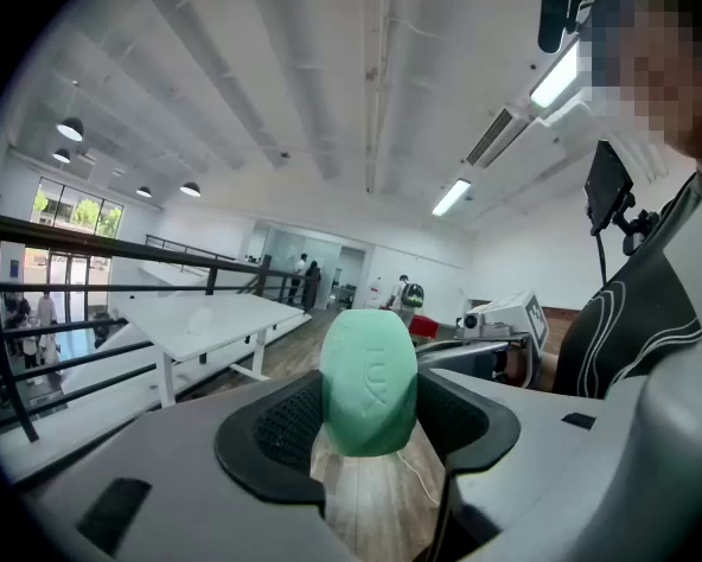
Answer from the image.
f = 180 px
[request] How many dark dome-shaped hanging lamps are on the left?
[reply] four
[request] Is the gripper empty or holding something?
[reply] holding something
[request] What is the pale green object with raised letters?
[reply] a bar of soap
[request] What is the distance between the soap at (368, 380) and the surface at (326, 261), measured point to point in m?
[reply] About 6.15 m.
